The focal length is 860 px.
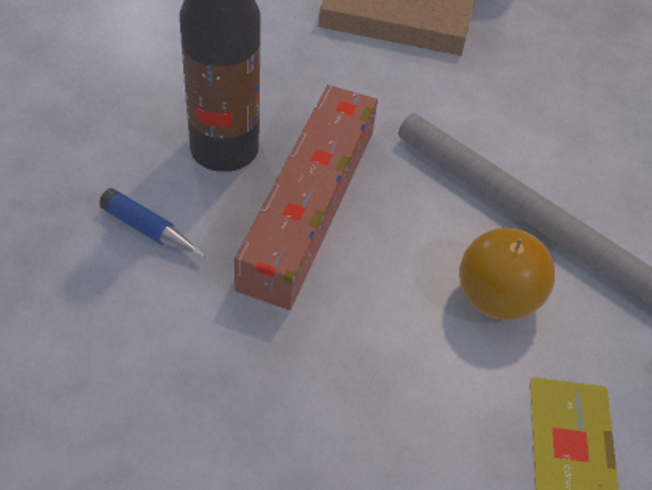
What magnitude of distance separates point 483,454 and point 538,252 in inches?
5.69

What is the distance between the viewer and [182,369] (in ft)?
1.983

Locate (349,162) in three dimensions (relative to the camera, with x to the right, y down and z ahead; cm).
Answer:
(1.9, -6.6, 68.8)

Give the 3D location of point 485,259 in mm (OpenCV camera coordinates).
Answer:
(112, 10, 612)

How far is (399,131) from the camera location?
742mm

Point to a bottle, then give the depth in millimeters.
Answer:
[220,40], 611 millimeters

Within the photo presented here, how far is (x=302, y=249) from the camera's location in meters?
0.623

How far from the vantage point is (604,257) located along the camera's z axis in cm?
66.5

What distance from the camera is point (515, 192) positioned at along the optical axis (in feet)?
2.283

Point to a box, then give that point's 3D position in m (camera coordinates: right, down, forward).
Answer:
[400, 0], at (0.072, -0.237, 0.840)

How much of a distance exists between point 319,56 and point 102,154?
0.755 feet

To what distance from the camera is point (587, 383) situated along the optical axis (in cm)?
62.2

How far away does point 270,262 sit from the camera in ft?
2.015

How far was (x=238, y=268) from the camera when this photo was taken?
0.622m
